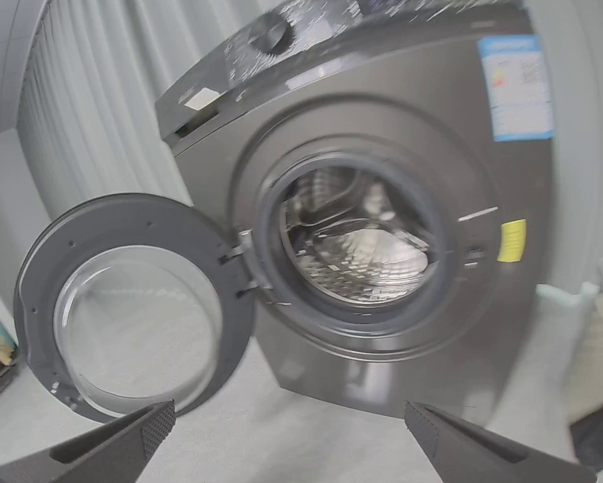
If you measured from the camera, would the surface at (78, 165) or the surface at (351, 121) be closer?
1) the surface at (351, 121)
2) the surface at (78, 165)
Answer: 1)
The surface at (202, 456) closer than the surface at (170, 67)?
1) No
2) Yes
Answer: 2)
What distance is the surface at (119, 184) from the camera at?
1) 98.1 inches
2) 55.2 inches
Answer: 2)
Which one is deeper in the image, the surface at (210, 228) or the surface at (460, 305)?
1) the surface at (460, 305)
2) the surface at (210, 228)
Answer: 2)
What is the direct line distance between the surface at (460, 305) and the surface at (351, 121)?
1) 2.4 inches
2) 11.7 inches
3) 5.4 inches
4) 1.1 inches
Answer: 2)
Distance from the surface at (210, 228) to the surface at (202, 456)?
1) 42.4 inches
2) 25.5 inches
3) 9.2 inches
4) 15.3 inches
Answer: 2)
How far are the surface at (78, 165) and the surface at (119, 184) from each other?
1) 26.1 inches
2) 17.8 inches
Answer: 1)
